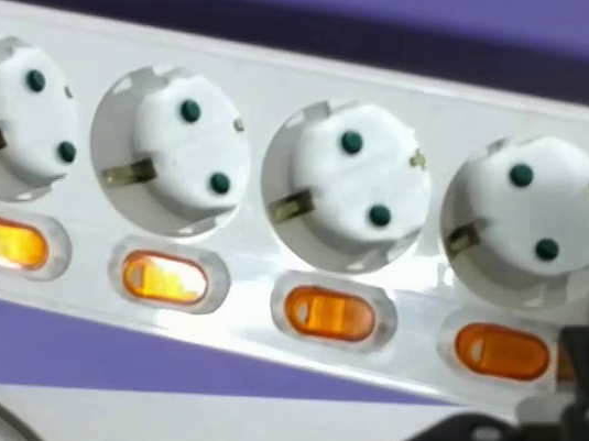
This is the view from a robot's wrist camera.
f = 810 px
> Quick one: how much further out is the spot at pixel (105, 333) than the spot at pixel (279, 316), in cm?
6.1 centimetres.
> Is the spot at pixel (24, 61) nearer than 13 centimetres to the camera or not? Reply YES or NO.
NO.
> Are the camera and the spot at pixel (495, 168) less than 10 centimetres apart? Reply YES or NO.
NO.
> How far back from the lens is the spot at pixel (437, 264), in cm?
18.0 centimetres.
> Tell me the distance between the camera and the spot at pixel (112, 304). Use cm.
21.3 centimetres.
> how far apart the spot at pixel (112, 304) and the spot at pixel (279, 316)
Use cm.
4.4 centimetres.
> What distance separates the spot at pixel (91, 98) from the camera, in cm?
20.1 centimetres.
